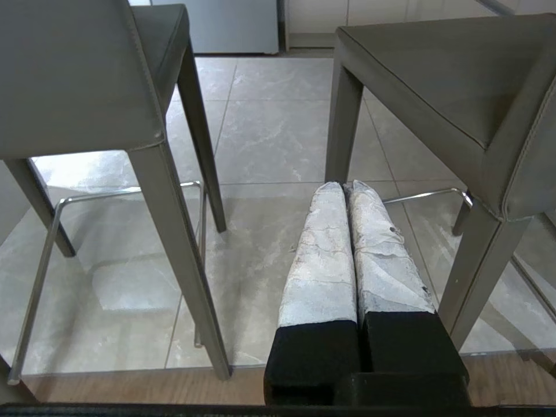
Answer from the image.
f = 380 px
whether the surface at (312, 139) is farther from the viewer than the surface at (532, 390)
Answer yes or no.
yes
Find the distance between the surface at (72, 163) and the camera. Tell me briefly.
Somewhere near 1.317 meters.
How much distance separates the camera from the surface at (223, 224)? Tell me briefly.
Looks like 1.024 meters.
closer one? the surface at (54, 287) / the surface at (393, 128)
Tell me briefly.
The surface at (54, 287), by the look of it.
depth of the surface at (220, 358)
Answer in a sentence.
It's about 0.683 meters away.
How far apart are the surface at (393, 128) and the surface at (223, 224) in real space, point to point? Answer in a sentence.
They're about 0.800 meters apart.
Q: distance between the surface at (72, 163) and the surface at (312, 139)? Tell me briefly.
Best guess: 0.824 meters.
